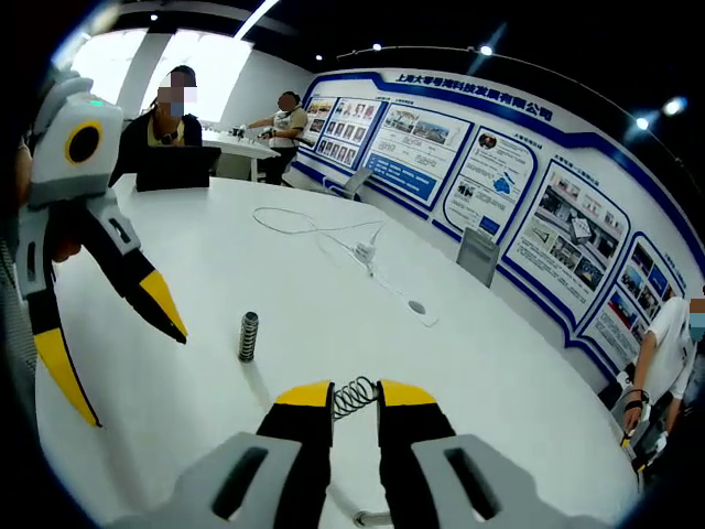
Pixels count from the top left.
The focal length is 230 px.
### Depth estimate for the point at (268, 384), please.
18.9cm

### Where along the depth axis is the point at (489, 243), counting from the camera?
140.5cm

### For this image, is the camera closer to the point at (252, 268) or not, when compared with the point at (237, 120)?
yes

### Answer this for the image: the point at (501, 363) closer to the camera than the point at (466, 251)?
yes

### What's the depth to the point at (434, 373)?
29.9cm

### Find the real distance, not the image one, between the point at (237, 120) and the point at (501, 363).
490.5cm

